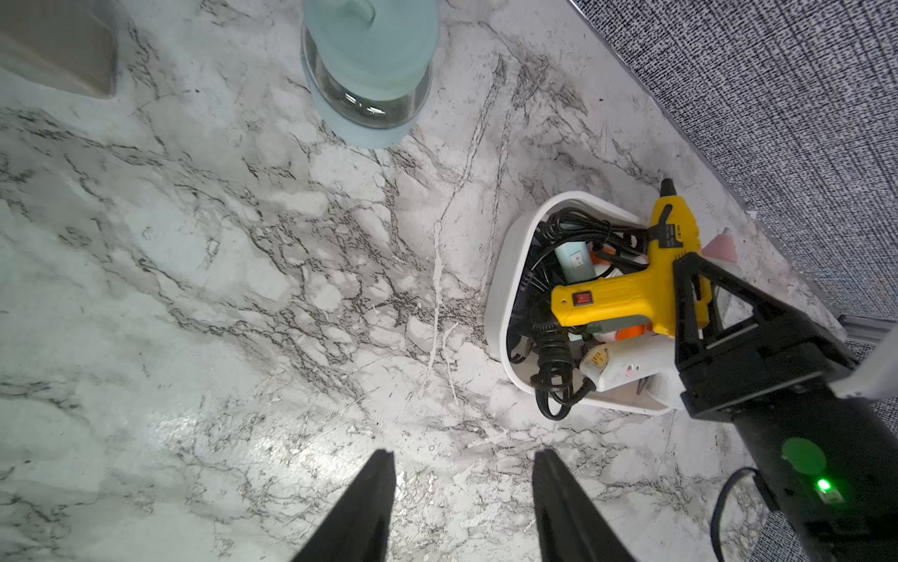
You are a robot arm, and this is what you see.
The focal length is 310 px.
### How far ahead of the fingertips is the yellow glue gun at 634,293, measured along the gripper's pointing direction (m)?
Around 0.146m forward.

### How far ahead of the fingertips is the pale teal lid at 375,38, measured along the gripper's pointing direction (m)?
Around 0.125m forward.

### what sideways move puts the gripper in line with the pale teal lid at 375,38 (m)?
Roughly 0.040m left for the pale teal lid at 375,38.

